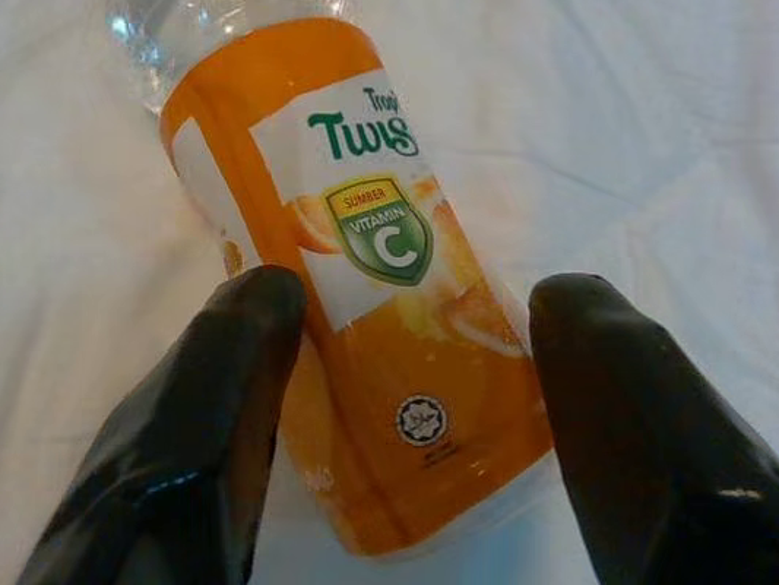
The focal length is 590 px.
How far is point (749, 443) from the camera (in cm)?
6.2
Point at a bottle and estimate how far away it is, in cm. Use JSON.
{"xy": [412, 417], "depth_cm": 10.5}
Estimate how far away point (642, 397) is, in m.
0.066
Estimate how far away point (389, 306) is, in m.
0.112
